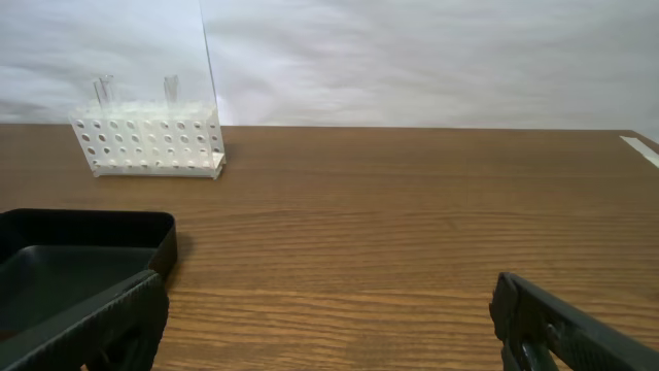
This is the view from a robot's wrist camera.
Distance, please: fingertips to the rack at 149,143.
432 mm
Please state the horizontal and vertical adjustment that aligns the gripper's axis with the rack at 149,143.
left by 244 mm; down by 86 mm
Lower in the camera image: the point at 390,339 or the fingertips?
the point at 390,339
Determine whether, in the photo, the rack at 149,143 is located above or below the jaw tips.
above
